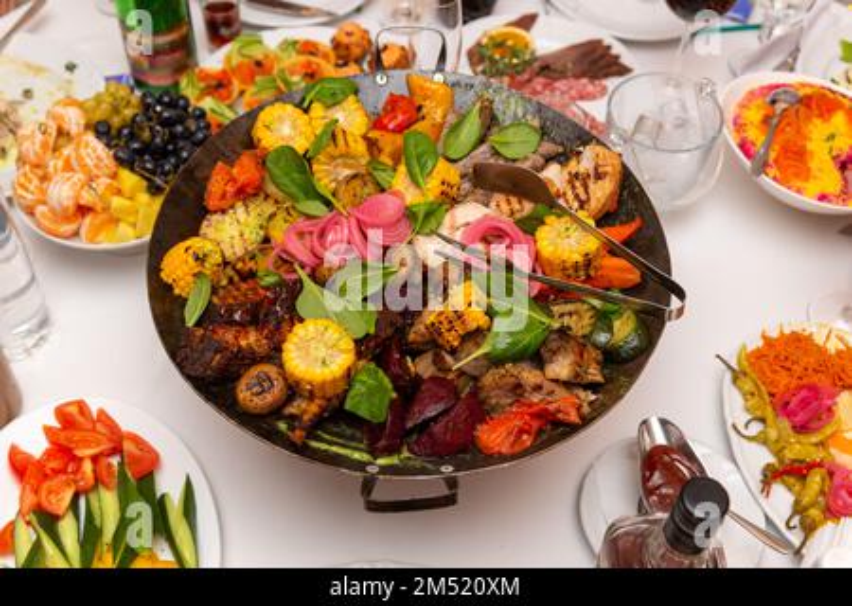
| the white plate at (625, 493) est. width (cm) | 14.7 |
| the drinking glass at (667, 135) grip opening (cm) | 10.1 |
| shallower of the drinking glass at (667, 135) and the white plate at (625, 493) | white plate |
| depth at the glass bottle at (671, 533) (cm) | 85.5 |
